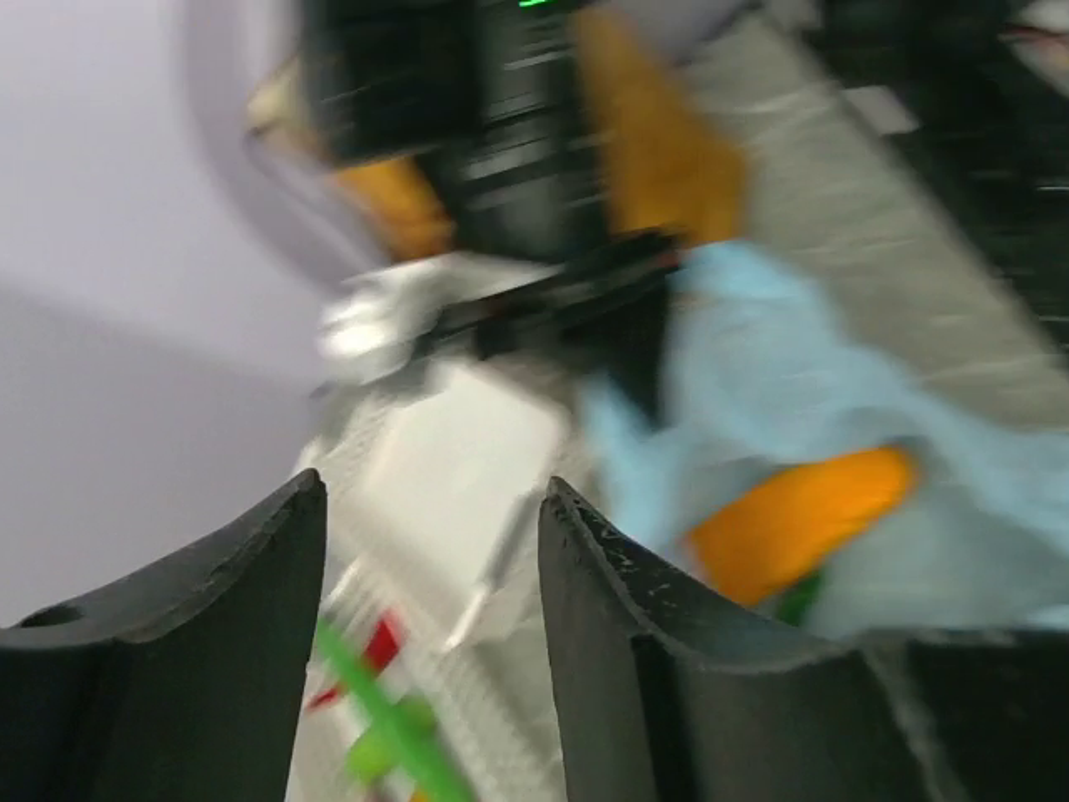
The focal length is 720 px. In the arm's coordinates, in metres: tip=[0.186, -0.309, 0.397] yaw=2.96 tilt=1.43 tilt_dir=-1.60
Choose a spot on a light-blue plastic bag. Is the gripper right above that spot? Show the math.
Light-blue plastic bag: pixel (1008, 575)
Spot straight below the gripper: (990, 667)
Offset right in the image ≈ 0.021 m
Offset up in the image ≈ 0.045 m
Image right, in the arm's axes = (cos(yaw), sin(yaw)) = (cos(2.96), sin(2.96)) = (-0.984, 0.181)
Image up, in the arm's axes = (-sin(yaw), cos(yaw)) = (-0.181, -0.984)
Move = offset right · image right + offset up · image up = 0.021 · (-0.984, 0.181) + 0.045 · (-0.181, -0.984) = (-0.029, -0.040) m
New position = tip + move = (0.186, -0.309) + (-0.029, -0.040) = (0.157, -0.349) m
Length of the move = √((-0.029)² + (-0.040)²) = 0.049 m
Lined up (within 0.02 m)? 0.049 ≥ 0.02, so no
